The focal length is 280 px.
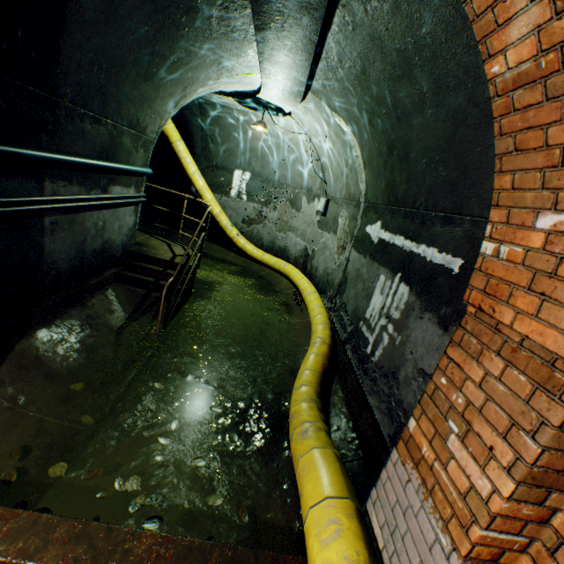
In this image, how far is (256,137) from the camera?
348 inches

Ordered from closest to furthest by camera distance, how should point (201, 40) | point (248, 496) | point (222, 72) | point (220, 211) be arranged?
point (248, 496) → point (201, 40) → point (222, 72) → point (220, 211)

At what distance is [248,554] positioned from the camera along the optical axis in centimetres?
183

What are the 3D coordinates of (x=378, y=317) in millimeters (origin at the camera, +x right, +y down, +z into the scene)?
(1410, 522, 4121)

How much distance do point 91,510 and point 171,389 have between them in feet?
5.24

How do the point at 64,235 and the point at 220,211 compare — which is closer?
the point at 64,235

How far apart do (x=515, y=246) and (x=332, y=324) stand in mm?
4721

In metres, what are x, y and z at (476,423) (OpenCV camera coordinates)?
(0.93, 0.68, 1.35)

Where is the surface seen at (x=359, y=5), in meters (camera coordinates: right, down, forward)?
(0.74, -2.62, 2.67)

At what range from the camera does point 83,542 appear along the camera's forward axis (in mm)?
1666

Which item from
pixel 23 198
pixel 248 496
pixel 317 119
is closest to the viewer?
pixel 248 496

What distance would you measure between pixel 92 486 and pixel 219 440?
4.24 feet

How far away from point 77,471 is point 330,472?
7.84ft

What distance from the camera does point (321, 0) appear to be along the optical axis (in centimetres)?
269

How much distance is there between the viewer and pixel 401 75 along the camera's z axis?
299 centimetres

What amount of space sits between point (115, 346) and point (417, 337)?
4.14m

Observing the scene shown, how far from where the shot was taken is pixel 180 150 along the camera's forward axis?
870 cm

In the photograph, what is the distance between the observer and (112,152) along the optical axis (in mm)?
4391

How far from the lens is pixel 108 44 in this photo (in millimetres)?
3143

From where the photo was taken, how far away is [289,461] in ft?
10.6

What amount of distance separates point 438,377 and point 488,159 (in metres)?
1.87

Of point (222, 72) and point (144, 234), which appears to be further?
point (144, 234)
